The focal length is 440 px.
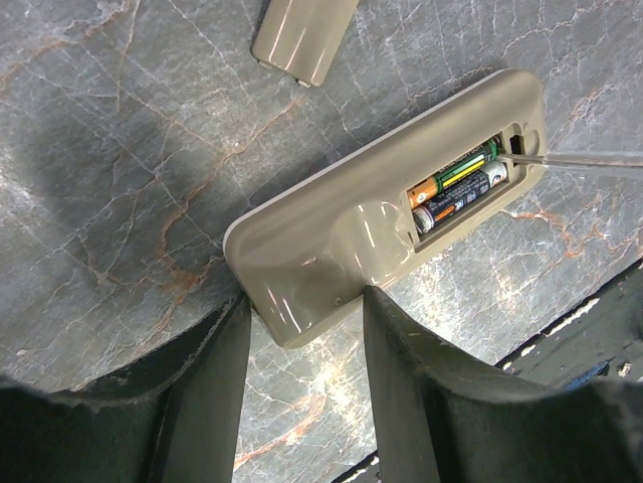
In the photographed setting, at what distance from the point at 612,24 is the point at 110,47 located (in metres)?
0.204

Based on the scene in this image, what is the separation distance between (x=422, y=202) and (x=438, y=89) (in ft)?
0.145

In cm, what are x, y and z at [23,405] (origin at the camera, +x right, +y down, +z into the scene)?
(-2.5, 1.4, 3.6)

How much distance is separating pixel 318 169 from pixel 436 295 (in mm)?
88

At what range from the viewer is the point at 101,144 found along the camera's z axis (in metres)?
0.114

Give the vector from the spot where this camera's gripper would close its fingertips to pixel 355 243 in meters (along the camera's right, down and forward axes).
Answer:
(0.016, -0.019, -0.011)

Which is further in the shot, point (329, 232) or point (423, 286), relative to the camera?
point (423, 286)

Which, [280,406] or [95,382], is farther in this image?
[280,406]

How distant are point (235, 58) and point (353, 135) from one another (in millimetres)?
47

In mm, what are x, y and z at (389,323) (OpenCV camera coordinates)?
(17, 20, 107)

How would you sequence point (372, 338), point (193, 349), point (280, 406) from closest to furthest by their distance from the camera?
1. point (193, 349)
2. point (372, 338)
3. point (280, 406)

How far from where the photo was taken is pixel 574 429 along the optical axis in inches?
1.43

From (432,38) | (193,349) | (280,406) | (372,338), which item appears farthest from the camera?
(280,406)

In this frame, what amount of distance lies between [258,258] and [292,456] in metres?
0.111

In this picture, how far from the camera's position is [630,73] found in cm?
20.9

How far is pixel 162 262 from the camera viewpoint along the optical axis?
0.133 m

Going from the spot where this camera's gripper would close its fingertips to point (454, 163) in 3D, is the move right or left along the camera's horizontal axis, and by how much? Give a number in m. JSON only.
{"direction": "right", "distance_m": 0.052}

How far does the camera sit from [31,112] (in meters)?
0.105

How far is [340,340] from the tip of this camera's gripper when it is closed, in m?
0.041

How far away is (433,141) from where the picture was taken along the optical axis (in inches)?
5.70

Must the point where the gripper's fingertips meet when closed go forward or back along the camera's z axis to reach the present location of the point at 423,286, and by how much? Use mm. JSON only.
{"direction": "forward", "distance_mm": 43}

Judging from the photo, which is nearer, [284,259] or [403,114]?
[284,259]

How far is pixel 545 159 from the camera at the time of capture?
0.544ft

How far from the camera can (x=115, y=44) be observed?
0.108m

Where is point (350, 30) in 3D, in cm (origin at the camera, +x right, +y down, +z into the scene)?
(0.9, -6.6, 13.6)

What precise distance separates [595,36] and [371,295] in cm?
15.7

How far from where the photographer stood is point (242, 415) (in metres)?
0.170
